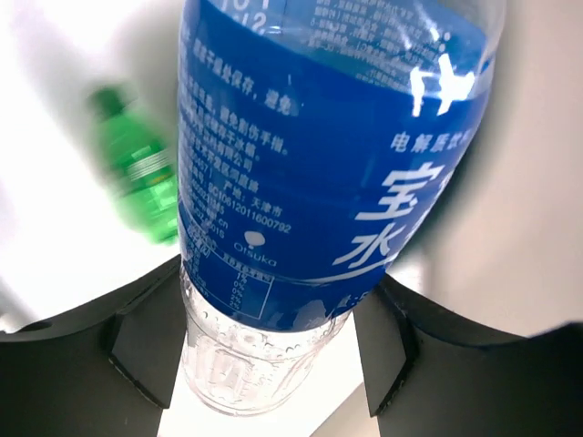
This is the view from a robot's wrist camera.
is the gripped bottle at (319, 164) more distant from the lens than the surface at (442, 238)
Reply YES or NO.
NO
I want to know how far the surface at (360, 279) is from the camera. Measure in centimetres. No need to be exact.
9 centimetres
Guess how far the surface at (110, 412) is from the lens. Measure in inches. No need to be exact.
3 inches
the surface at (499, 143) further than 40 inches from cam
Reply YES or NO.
NO
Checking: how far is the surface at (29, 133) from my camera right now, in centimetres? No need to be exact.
32 centimetres
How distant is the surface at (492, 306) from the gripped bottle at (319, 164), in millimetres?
930 millimetres
